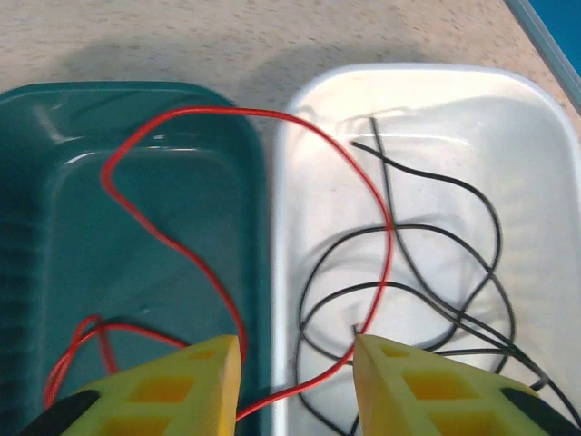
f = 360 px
1. In this picture, the teal tray seen at (77, 259) is left of the gripper or right?
left
2. In this picture, the white tray seen at (481, 126) is left of the gripper or right?
right
3. Vertical misalignment, gripper frame, to the white tray seen at (481, 126): how much and which way, in inches? Just the number. Use signs: + is up.
1.0
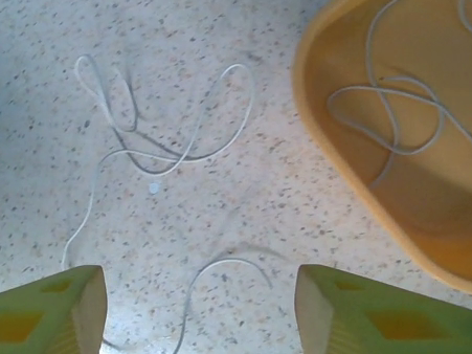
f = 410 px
4. In this picture, the orange bin seen at (451, 200) is left of the gripper or right?
right
